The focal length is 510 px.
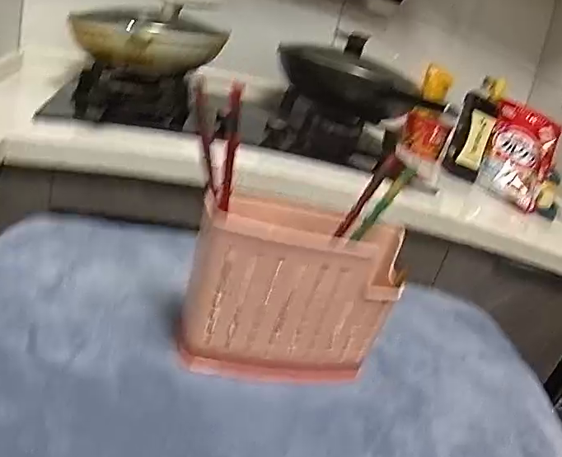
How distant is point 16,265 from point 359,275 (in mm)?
351

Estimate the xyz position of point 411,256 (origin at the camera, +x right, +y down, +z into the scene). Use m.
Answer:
(0.245, 0.044, 0.932)

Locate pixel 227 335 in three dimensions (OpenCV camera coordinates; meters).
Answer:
(-0.046, 0.091, 0.425)

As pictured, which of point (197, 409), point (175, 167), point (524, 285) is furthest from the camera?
point (524, 285)

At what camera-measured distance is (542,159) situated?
1.158m

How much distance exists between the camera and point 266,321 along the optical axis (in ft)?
1.388

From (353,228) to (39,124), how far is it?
56.1cm

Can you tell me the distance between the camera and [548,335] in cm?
110.9

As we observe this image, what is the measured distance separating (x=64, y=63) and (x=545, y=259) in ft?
3.985

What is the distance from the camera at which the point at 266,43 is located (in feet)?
4.185

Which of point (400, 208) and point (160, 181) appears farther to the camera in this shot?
point (400, 208)

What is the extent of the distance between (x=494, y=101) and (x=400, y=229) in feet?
2.826

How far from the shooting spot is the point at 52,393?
34.8cm

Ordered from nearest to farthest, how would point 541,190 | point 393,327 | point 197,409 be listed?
point 197,409 → point 393,327 → point 541,190

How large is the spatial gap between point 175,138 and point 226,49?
544 mm

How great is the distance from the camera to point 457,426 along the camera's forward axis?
471 mm

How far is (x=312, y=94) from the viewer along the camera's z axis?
1.019 meters

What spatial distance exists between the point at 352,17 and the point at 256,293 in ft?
3.599

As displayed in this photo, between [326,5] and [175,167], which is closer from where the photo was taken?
[175,167]

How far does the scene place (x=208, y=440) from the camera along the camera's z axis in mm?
360

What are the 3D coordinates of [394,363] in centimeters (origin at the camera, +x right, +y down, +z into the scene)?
(12.7, 14.1, 53.4)

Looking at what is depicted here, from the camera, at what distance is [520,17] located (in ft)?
4.397

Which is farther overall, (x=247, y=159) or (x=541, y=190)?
(x=541, y=190)
